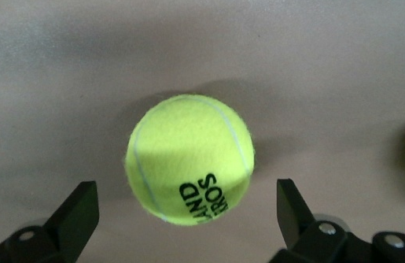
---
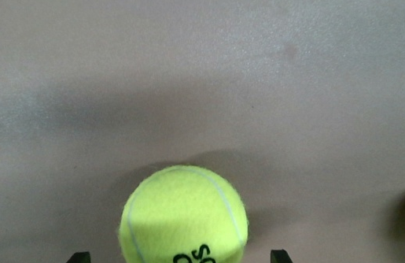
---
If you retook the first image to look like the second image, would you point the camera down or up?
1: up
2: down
1: up
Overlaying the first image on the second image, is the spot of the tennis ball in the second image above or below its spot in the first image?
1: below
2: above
1: below
